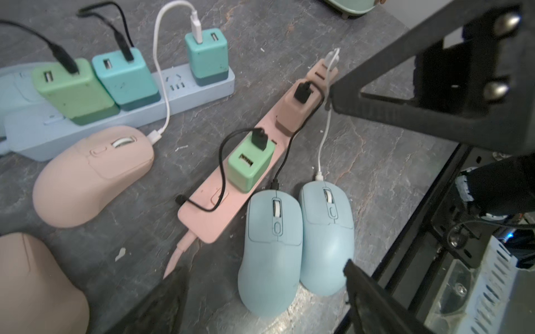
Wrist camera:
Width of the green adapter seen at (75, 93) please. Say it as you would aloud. Forty-two millimetres.
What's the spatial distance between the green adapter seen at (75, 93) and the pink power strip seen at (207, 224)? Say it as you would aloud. One hundred fifty-four millimetres.
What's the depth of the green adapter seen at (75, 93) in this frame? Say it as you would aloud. One hundred fifty-nine millimetres.
